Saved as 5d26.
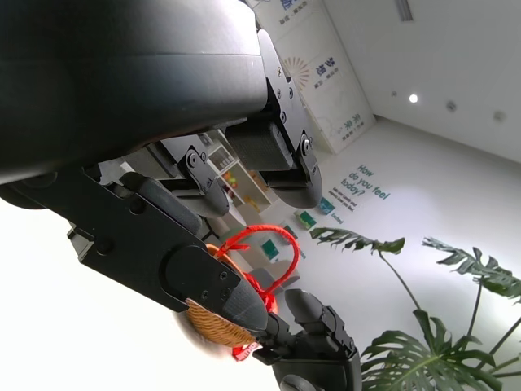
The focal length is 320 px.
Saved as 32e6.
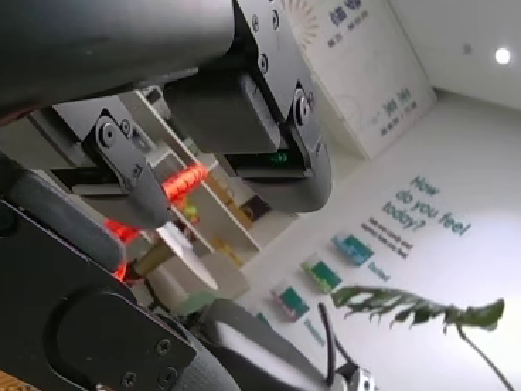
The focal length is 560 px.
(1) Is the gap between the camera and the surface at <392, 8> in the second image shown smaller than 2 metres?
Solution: No
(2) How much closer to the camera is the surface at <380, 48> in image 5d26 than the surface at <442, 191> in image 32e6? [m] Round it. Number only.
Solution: 0.5
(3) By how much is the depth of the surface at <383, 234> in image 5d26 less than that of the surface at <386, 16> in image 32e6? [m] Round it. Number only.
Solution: 0.8
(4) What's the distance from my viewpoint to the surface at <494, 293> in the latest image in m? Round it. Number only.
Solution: 2.8
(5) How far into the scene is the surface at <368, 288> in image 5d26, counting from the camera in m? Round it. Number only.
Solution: 2.7
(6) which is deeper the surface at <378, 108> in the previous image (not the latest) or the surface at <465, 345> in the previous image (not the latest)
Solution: surface at <378, 108> in the previous image (not the latest)
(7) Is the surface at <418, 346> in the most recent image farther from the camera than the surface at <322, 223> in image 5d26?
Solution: No
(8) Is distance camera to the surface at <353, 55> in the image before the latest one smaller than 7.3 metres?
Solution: Yes
